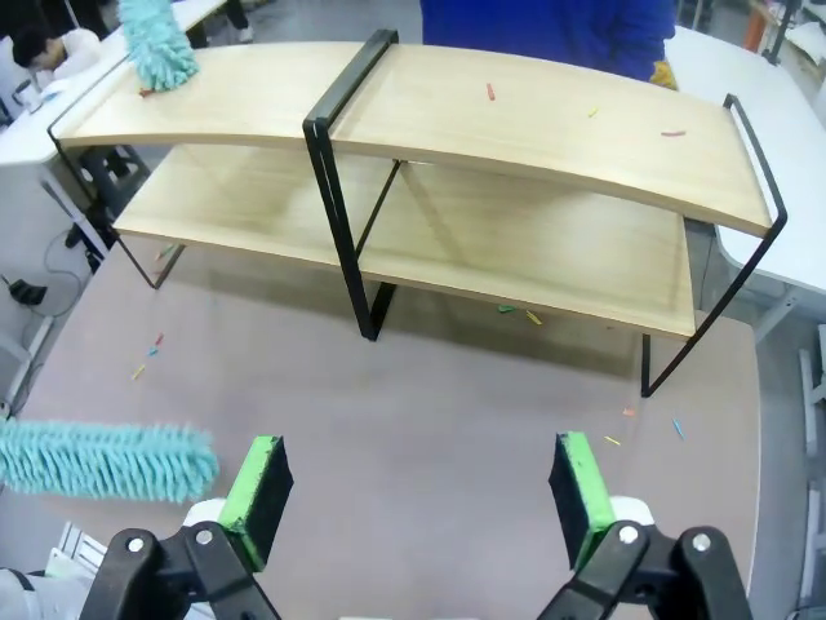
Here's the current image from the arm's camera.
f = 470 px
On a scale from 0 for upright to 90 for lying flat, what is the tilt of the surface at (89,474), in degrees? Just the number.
41
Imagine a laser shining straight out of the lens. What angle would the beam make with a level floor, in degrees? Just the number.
58
